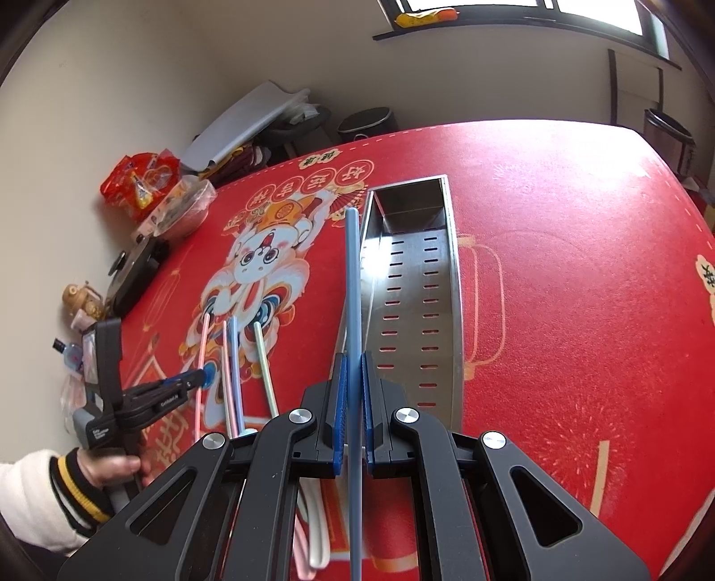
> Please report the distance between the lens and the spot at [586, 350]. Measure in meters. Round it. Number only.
0.16
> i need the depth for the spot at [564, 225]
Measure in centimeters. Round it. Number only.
23
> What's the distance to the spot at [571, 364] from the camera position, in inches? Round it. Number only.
6
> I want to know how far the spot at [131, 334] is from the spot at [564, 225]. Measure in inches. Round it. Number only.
31
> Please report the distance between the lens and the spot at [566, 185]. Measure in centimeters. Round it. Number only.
25
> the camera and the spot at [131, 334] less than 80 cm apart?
Yes
